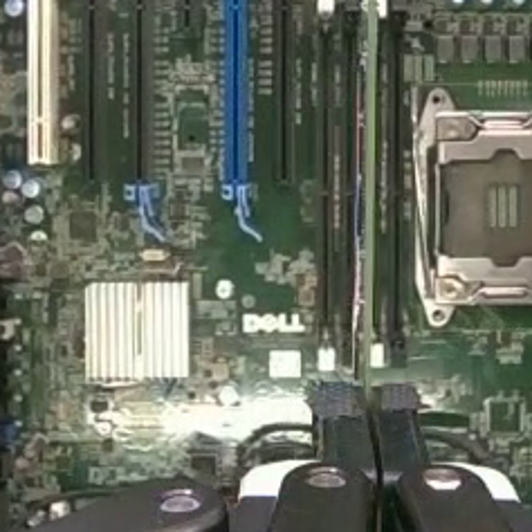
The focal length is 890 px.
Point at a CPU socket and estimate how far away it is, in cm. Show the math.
Pixel: (506, 236)
Edge pixels: (507, 111), (507, 306)
Size in pixels = 306 - 111 = 195 px
Real size ≈ 8.5 cm
Depth = focal length × real size / size in pixels = 890 × 8.5 / 195 = 38.8 cm
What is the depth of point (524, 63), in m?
0.39
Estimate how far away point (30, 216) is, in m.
0.38
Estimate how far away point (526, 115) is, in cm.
38.7
